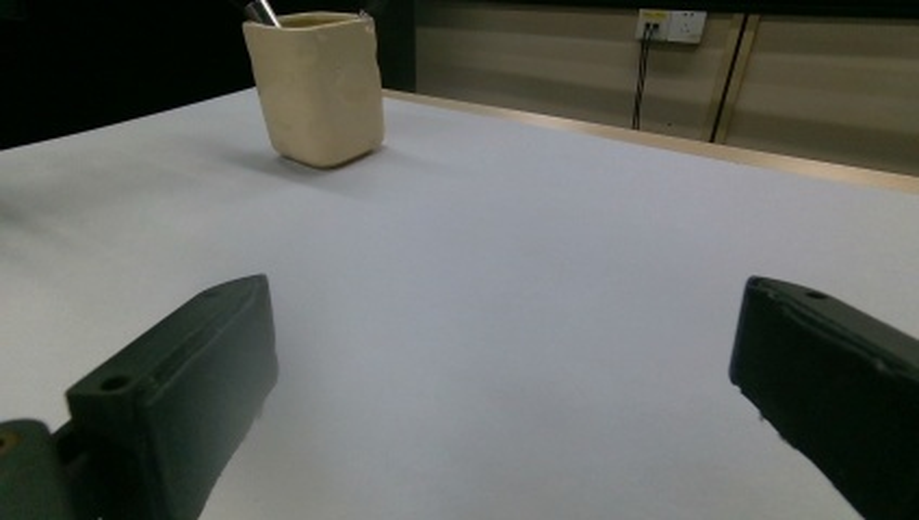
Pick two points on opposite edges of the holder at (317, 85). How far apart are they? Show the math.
Physical size ~ 9.7 cm
Edges: (260, 95), (381, 83)
Size in pixels = sqrt((381 - 260)**2 + (95 - 83)**2) = 122 px
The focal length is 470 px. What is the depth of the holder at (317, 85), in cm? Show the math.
Distance = focal length * physical size / size in pixels = 470 * 9.7 / 122 = 37.4 cm
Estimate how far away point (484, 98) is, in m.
1.653
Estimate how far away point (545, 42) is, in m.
1.453
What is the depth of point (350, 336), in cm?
22.3
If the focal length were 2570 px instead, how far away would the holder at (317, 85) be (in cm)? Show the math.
Distance = focal length * physical size / size in pixels = 2570 * 9.7 / 122 = 204.3 cm
